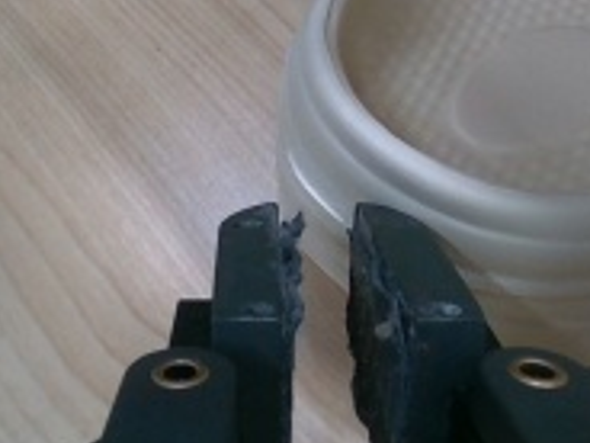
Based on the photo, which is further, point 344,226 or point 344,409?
point 344,409

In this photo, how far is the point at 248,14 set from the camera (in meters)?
0.209

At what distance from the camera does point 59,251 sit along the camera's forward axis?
16.9 centimetres

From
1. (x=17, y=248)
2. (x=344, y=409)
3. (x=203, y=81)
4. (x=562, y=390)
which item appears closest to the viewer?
(x=562, y=390)

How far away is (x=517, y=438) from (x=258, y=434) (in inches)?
1.14

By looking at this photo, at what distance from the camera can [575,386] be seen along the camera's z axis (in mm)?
70

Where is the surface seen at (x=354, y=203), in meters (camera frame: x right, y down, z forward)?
(0.008, -0.002, 0.100)

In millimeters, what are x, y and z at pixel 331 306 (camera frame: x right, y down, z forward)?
(8, 19, 155)

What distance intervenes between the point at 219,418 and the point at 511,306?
4.8 cm

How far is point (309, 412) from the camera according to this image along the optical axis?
5.72 inches

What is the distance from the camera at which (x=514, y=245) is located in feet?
0.290

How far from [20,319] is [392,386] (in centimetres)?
11.0

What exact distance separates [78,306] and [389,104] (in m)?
0.087

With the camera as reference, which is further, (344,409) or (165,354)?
(344,409)

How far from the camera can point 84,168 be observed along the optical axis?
18.1 cm

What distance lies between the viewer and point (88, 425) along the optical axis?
14.6cm

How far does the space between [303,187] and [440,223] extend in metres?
0.029

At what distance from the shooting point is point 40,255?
16.8cm

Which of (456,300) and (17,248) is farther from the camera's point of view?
(17,248)

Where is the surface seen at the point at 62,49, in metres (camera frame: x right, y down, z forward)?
(-0.069, -0.051, 0.205)

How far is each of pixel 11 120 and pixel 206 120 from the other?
5.6 cm

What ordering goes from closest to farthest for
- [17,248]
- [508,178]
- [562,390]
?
1. [562,390]
2. [508,178]
3. [17,248]

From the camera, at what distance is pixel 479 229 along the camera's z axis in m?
0.089
